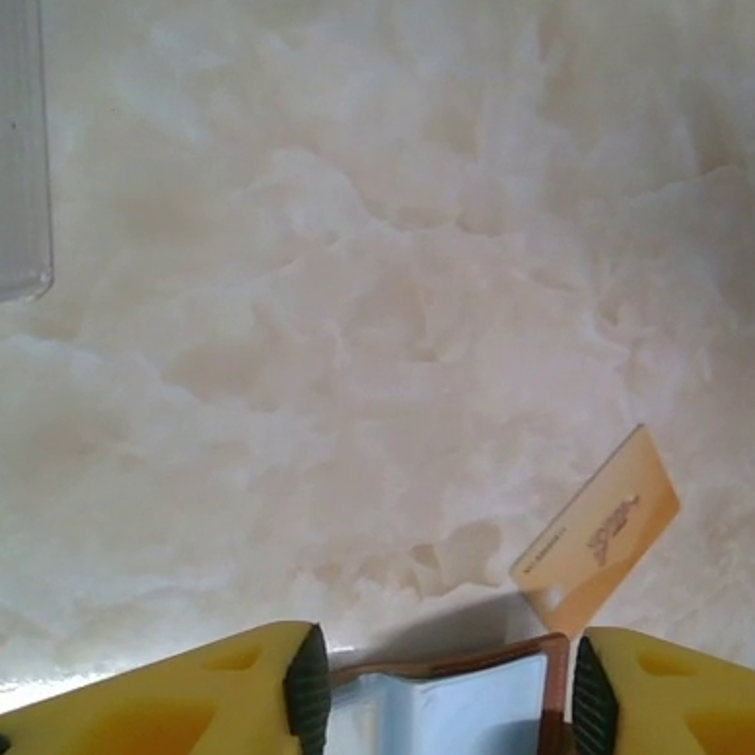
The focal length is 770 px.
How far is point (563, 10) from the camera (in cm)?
25.8
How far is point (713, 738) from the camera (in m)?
0.07
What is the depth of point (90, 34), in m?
0.18
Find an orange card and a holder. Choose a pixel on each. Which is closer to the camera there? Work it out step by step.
Orange card: at (602, 526), depth: about 31.7 cm
Holder: at (438, 748), depth: about 26.2 cm
Comparison: 26.2 < 31.7
Answer: holder
